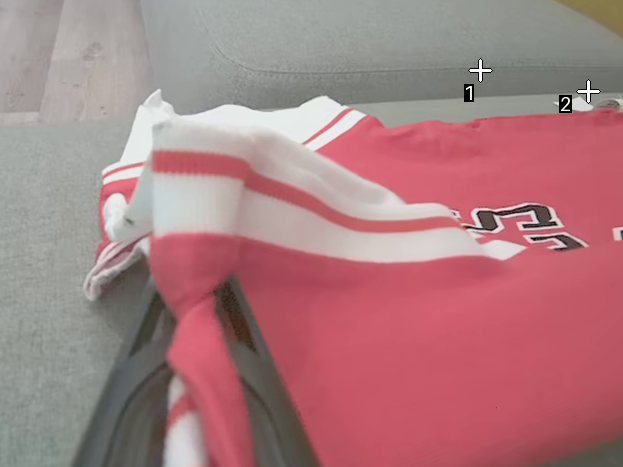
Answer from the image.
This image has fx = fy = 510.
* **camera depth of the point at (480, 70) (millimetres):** 597
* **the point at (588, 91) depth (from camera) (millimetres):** 656
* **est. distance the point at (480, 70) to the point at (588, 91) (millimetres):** 145
